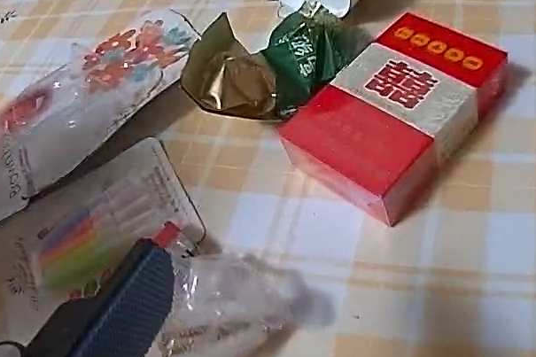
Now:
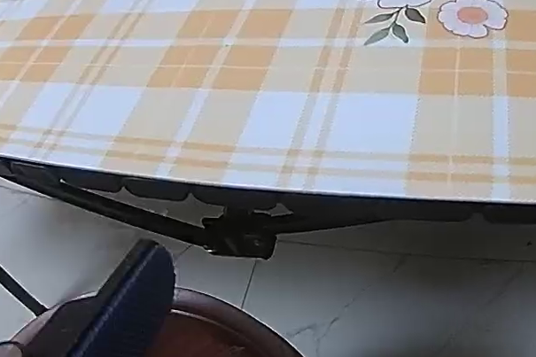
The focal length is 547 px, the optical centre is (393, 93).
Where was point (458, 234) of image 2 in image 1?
out of view
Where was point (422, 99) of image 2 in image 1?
out of view
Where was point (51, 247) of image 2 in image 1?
out of view
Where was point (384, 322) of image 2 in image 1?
out of view
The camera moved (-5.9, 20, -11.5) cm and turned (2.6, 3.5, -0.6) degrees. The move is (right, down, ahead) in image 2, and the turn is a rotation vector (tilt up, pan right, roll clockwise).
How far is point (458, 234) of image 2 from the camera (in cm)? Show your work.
In image 1: out of view, so can't triangulate
Depth by eye ≈ 70.0 cm
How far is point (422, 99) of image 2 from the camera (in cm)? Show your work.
In image 1: out of view, so can't triangulate
Depth by eye ≈ 18.0 cm
